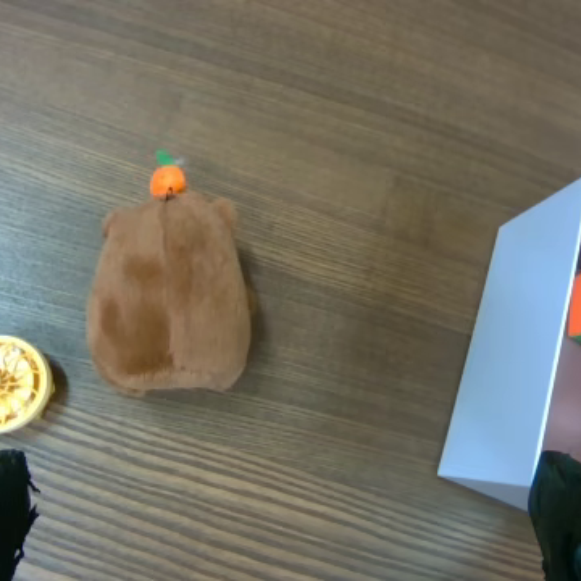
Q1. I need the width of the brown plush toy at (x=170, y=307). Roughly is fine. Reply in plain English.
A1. The true width of the brown plush toy at (x=170, y=307) is 0.07 m.

